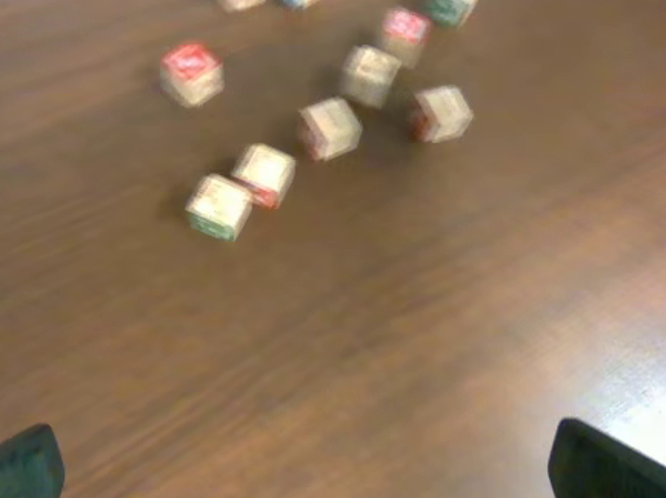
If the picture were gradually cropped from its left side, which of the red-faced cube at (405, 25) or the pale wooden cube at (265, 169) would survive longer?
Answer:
the red-faced cube
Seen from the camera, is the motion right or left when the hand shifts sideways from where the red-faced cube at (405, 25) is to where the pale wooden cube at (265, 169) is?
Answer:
left
